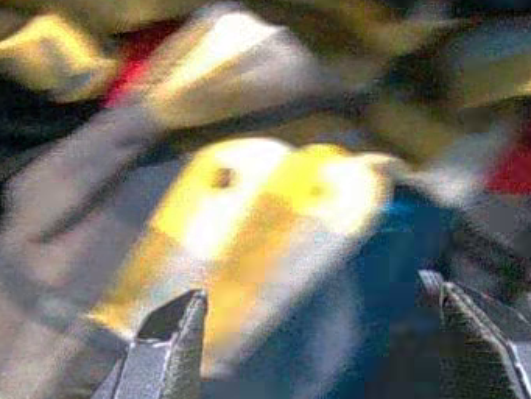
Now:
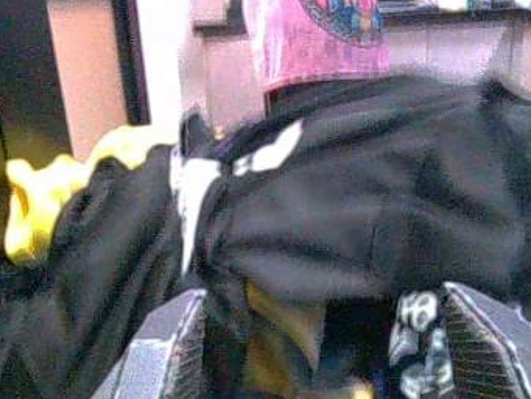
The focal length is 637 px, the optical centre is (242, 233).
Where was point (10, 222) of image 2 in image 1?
out of view
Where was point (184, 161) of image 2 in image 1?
out of view
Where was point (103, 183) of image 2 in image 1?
out of view
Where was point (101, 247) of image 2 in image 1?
out of view
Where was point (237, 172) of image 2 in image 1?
out of view
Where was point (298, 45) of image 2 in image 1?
out of view
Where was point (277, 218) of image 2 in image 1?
out of view
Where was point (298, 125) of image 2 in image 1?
out of view
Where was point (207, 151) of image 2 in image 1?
out of view
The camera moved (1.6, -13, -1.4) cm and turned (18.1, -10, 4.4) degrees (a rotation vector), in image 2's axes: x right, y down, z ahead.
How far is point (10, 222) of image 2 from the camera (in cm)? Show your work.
Same point in image 1: out of view, so can't triangulate
Depth: about 44.8 cm
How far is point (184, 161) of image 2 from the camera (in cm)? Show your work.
Same point in image 1: out of view, so can't triangulate
Depth: about 32.6 cm
